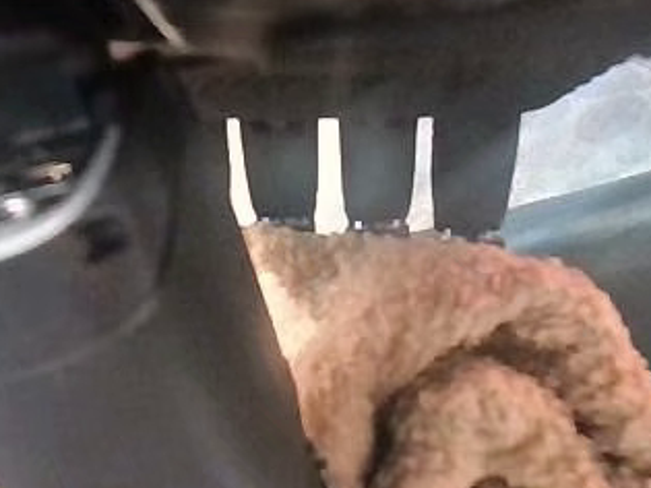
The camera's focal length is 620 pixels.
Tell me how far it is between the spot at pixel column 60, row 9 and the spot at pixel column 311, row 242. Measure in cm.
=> 5.1
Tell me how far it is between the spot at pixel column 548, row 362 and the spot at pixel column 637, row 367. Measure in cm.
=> 1.3
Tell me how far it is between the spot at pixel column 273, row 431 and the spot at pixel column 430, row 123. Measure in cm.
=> 4.5
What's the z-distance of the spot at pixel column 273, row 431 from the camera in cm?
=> 7.0
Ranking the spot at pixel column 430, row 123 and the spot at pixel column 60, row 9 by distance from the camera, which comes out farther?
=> spot at pixel column 430, row 123
